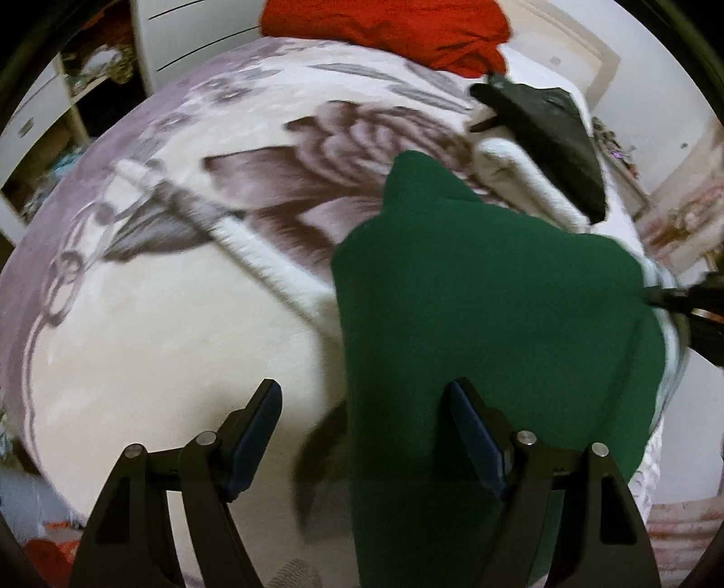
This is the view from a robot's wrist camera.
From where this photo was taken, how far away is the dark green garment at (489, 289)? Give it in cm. 13.7cm
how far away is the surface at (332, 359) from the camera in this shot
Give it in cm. 20.7cm
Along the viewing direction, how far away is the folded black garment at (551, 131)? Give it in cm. 23.5cm
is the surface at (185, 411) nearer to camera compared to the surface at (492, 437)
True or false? False
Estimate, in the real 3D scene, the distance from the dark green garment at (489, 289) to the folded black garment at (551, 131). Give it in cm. 28.5cm
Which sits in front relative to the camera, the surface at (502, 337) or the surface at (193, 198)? The surface at (502, 337)
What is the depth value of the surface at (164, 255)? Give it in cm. 20.9cm
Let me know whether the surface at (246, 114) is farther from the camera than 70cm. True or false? False
